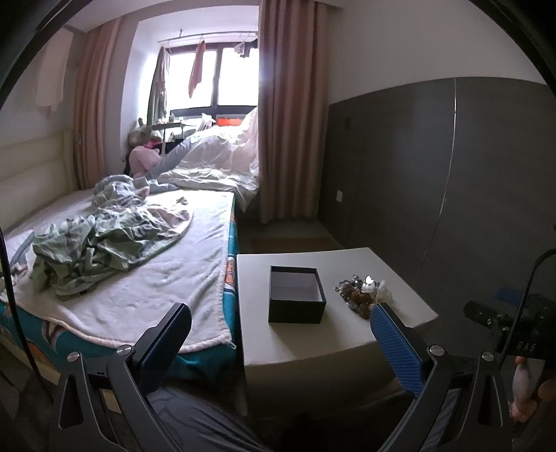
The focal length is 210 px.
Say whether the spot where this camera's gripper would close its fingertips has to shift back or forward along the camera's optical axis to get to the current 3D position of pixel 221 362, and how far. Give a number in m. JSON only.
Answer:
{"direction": "forward", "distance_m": 0.176}

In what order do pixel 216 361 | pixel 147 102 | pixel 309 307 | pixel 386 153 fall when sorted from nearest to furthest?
pixel 216 361, pixel 309 307, pixel 386 153, pixel 147 102

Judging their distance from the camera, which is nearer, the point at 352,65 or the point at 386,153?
the point at 386,153

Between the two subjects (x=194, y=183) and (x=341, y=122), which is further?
(x=341, y=122)

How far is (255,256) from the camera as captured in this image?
1.974 feet

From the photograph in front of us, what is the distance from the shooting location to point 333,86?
1.54m

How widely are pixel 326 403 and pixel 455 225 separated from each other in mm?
764

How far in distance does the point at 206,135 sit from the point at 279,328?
1.92m

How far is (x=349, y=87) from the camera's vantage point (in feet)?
4.26

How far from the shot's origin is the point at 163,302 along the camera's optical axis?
0.40 metres

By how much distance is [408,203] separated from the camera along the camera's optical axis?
89.4 centimetres

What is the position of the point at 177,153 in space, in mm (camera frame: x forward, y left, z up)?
(1627, 905, 783)

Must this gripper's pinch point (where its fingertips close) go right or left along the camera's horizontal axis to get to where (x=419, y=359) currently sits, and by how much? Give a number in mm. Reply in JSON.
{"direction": "right", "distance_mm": 53}

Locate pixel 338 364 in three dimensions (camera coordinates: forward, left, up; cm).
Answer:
(33.9, -10.9, -22.6)

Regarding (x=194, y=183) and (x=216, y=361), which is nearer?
(x=216, y=361)

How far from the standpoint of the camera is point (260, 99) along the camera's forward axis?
4.644 ft

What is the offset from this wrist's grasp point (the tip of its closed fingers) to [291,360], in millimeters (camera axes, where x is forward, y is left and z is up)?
(176, -19, -156)

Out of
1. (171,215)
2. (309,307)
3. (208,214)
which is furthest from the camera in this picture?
(208,214)

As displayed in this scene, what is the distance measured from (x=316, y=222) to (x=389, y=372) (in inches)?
68.47

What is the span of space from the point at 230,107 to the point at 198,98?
0.48 meters

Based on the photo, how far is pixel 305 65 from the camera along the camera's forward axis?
1.39 meters

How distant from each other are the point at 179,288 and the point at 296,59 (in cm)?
193.1

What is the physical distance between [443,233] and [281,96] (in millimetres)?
1568

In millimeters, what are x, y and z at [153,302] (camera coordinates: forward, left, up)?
(391, 272, -131)

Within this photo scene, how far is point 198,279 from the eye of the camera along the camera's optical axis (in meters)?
0.47

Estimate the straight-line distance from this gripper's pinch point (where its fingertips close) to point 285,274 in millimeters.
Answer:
331

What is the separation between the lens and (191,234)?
0.70 meters
